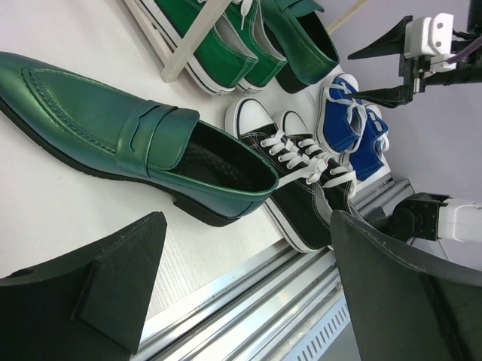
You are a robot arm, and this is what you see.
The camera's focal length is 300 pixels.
The horizontal direction the dark green loafer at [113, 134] must move in the image to reach the black sneaker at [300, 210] is right.
the black sneaker is the destination; in depth from the camera, the dark green loafer goes farther
Vertical direction in the photo, the dark green loafer to the black sneaker: down.
